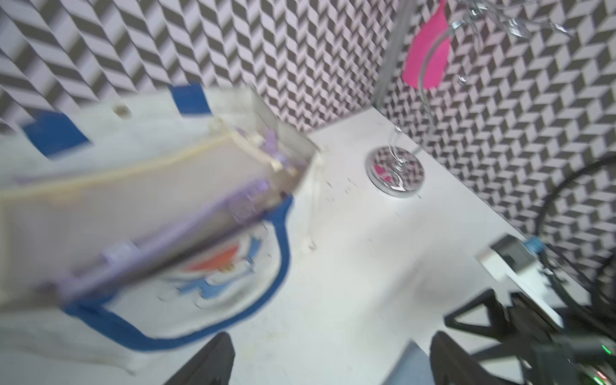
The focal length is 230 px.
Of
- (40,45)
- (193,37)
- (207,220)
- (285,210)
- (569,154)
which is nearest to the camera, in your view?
(207,220)

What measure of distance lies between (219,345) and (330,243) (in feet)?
1.275

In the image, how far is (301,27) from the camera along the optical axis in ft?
1.548

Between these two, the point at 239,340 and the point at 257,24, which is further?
the point at 257,24

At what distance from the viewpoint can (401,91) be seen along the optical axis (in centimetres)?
67.7

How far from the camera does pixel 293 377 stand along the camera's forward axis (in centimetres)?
32.8

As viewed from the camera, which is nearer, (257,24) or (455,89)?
(257,24)

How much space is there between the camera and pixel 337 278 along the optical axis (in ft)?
1.373

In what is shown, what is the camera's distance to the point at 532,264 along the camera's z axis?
0.238m

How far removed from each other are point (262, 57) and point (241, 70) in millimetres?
49

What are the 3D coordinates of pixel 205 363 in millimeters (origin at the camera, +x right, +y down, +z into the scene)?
(-32, 50, 69)

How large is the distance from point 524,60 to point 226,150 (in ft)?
1.918

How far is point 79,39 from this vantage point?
0.310m

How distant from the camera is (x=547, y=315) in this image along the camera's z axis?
21.7 centimetres

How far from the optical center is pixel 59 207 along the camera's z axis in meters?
0.208

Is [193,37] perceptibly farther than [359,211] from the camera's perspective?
No

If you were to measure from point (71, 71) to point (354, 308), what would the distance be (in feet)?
1.733

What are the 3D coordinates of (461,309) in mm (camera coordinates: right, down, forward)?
(215, 153, 311)

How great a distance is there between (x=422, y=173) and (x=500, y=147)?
17.8cm

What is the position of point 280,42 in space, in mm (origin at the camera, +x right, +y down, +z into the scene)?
(-53, -275, 468)

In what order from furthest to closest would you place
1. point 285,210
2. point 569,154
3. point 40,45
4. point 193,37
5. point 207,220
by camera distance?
1. point 569,154
2. point 193,37
3. point 40,45
4. point 285,210
5. point 207,220

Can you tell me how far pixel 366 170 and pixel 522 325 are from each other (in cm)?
40.7

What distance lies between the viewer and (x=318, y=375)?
33.2cm
